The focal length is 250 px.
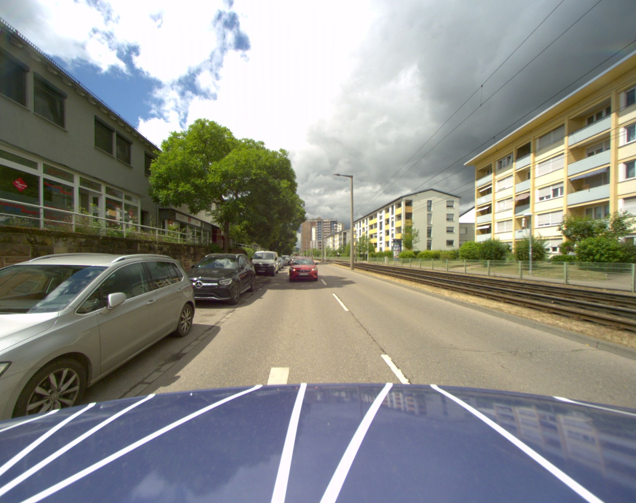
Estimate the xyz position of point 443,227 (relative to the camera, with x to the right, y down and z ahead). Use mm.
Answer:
(25941, -4891, 54307)

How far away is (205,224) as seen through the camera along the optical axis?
22.6 meters

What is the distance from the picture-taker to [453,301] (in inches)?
338

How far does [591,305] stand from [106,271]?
13.4 m

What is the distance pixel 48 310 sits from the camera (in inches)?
138

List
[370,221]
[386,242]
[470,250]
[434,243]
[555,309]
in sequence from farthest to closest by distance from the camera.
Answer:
[370,221] → [386,242] → [434,243] → [470,250] → [555,309]

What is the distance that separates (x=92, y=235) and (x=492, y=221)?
40544mm

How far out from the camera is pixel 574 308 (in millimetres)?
8110

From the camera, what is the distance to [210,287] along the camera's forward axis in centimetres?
727

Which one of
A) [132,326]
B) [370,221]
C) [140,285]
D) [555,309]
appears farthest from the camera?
[370,221]

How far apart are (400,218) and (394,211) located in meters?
2.15

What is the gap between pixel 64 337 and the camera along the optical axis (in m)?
2.30

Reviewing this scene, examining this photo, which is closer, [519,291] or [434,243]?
[519,291]

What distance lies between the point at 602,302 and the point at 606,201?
18545 mm

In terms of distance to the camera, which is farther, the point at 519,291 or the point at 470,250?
the point at 470,250

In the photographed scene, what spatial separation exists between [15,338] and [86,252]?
13.7 feet

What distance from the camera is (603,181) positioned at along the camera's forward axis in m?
22.3

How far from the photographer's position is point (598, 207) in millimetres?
22676

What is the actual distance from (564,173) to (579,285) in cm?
1761

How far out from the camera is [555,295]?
10.3 meters

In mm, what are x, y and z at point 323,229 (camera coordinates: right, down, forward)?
(1080, -4931, 57609)

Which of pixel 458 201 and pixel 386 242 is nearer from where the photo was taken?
pixel 458 201

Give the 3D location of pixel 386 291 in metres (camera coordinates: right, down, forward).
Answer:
(2.94, 1.72, 11.16)
